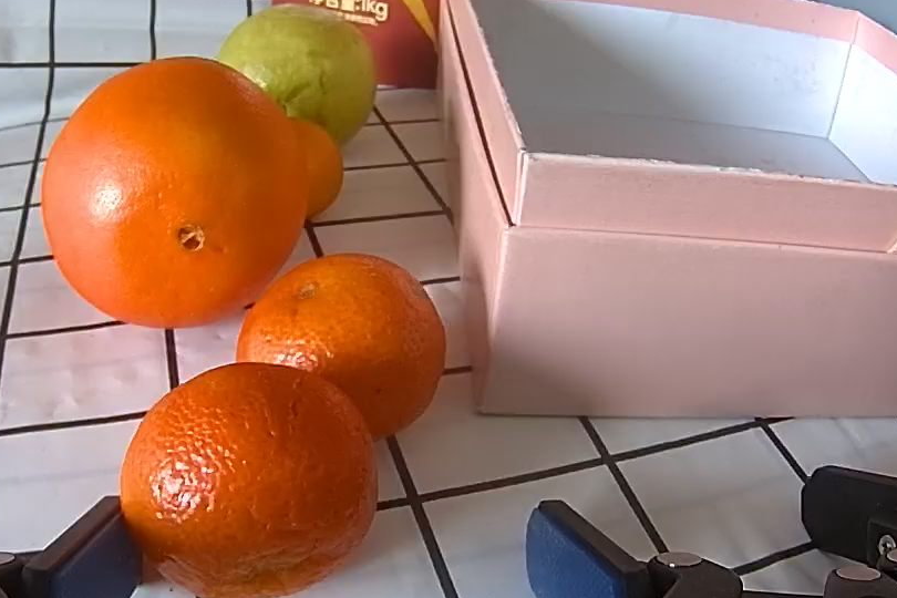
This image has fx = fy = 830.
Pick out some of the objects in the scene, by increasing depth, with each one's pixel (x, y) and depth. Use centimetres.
large orange fruit: [363, 323], 16.4 cm
large orange fruit: [175, 191], 17.7 cm
green pear: [316, 63], 26.3 cm

